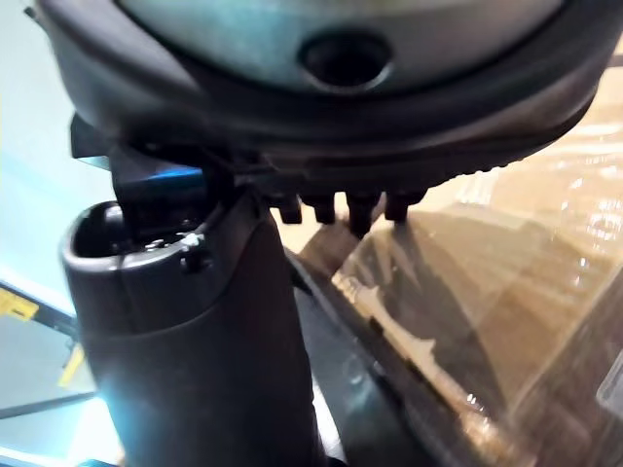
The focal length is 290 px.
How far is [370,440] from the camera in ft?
0.34

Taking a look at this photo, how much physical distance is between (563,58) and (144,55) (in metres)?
0.06

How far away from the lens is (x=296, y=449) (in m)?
0.08

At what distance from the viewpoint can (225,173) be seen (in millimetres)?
58

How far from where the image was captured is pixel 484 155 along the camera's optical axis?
6.5 centimetres

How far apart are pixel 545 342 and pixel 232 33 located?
0.12 meters

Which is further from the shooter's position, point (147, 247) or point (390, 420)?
point (390, 420)

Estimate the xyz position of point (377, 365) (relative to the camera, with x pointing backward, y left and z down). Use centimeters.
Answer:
(-11.0, -2.2, 4.8)

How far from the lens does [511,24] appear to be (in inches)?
1.66

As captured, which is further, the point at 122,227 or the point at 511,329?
the point at 511,329

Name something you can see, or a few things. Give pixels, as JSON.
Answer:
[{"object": "film-wrapped cardboard", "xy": [486, 293]}]

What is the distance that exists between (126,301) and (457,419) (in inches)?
3.98

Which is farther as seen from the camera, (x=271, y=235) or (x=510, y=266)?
(x=510, y=266)

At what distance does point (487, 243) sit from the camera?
0.387 ft

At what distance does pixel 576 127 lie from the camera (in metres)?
0.12

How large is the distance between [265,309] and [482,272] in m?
0.09

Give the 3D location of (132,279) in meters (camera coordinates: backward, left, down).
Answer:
(-0.043, 0.027, 0.006)

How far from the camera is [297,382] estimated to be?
0.237 ft
